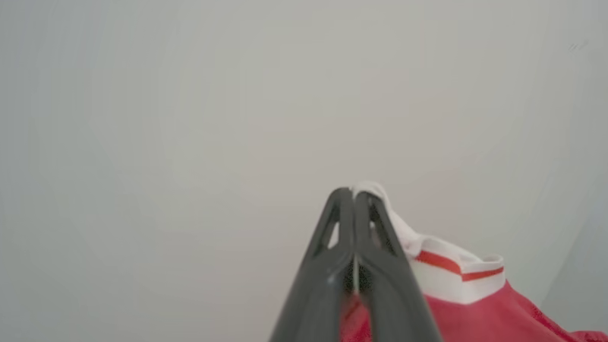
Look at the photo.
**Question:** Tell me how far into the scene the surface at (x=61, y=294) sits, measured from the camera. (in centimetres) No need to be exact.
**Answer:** Approx. 28 centimetres.

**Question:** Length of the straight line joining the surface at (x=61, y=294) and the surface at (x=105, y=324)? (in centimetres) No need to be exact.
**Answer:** Approx. 4 centimetres.

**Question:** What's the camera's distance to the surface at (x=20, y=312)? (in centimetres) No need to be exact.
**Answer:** Approx. 27 centimetres.

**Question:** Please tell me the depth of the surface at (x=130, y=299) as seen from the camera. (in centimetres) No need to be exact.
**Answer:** Approx. 29 centimetres.

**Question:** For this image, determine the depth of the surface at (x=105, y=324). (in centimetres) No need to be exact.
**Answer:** Approx. 29 centimetres.

